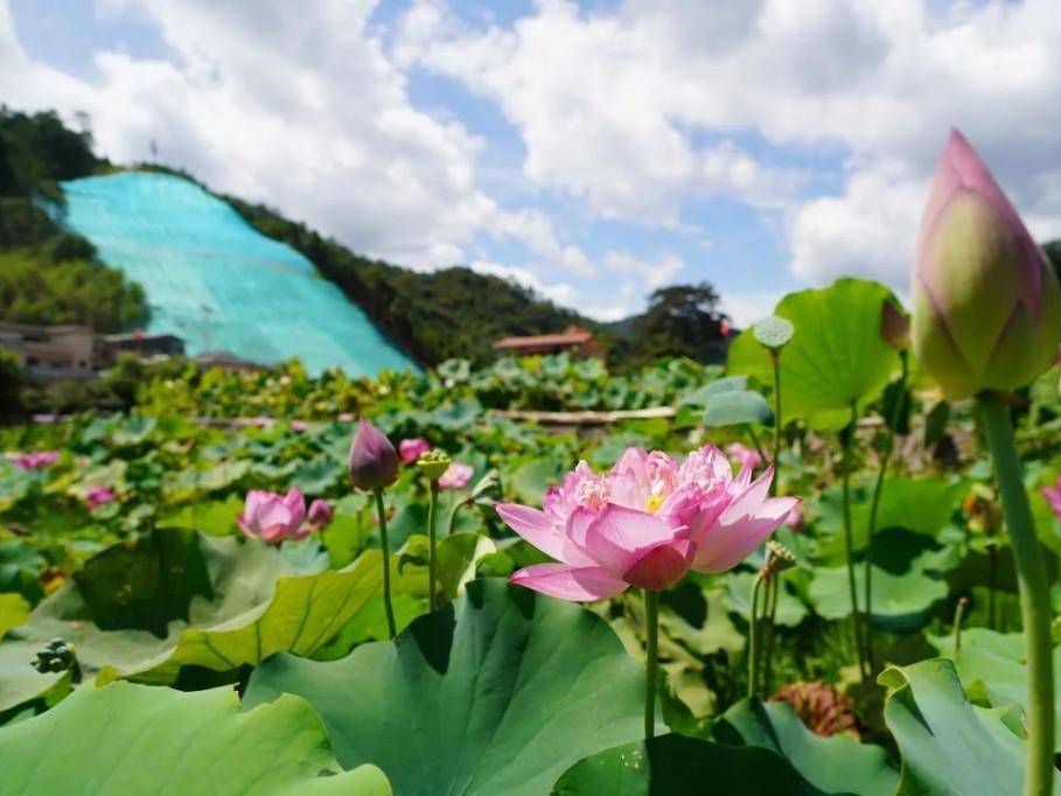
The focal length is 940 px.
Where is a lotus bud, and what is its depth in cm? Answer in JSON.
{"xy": [981, 286], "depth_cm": 38.7}
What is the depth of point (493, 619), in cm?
68.8
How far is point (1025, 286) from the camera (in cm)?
38.9
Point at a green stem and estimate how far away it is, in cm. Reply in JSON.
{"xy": [850, 540], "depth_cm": 107.4}
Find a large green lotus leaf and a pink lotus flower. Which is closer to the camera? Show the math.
Large green lotus leaf: pixel (809, 749), depth ≈ 70.9 cm
Pink lotus flower: pixel (644, 524), depth ≈ 51.6 cm
Comparison: 51.6 < 70.9
Closer to the camera: pink lotus flower
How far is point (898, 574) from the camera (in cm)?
136.6
